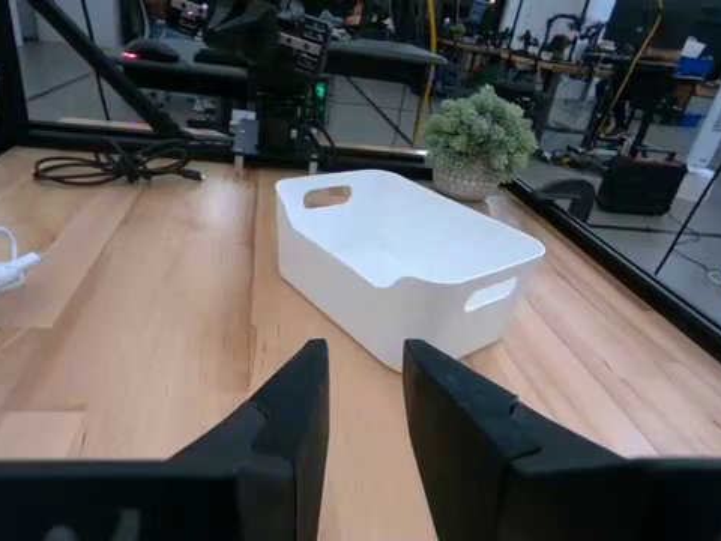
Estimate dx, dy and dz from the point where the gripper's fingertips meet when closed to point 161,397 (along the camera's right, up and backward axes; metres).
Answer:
(-0.123, -0.058, -0.175)

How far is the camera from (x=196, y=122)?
833 millimetres

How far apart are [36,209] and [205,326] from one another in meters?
0.275

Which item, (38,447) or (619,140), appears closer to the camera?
(38,447)

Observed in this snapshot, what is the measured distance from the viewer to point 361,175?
47.3 centimetres

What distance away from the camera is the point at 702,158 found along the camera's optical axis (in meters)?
3.964

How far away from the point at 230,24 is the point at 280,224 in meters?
0.223

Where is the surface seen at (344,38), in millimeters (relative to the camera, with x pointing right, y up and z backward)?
(-39, 556, -1160)

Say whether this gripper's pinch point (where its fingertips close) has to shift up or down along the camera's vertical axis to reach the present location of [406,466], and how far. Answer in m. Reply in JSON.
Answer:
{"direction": "down", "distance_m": 0.091}

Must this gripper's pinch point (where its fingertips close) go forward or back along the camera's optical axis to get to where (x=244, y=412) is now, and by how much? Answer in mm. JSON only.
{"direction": "back", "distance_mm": 41}

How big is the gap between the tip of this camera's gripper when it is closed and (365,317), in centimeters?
23.6

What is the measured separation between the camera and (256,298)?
0.397 m

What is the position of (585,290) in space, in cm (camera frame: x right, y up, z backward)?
(22.5, -2.0, -50.4)

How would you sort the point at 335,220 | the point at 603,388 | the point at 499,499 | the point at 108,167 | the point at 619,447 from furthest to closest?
the point at 108,167 > the point at 335,220 > the point at 603,388 > the point at 619,447 > the point at 499,499

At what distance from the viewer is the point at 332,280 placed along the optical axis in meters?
0.366

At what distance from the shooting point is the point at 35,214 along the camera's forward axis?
467 millimetres

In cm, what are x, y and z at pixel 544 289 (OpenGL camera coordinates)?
(18.1, -1.9, -49.3)

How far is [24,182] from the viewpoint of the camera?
0.528 m

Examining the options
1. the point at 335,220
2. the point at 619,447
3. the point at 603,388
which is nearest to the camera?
the point at 619,447

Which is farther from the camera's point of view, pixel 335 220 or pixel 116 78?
pixel 116 78

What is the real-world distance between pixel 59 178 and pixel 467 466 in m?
0.618

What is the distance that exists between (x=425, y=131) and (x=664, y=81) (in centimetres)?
442.2

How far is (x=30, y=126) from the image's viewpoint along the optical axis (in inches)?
25.91

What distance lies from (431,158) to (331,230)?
0.864ft

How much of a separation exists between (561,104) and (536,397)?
516.7 cm

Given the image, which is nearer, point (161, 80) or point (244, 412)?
point (244, 412)

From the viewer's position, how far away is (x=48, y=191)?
0.518m
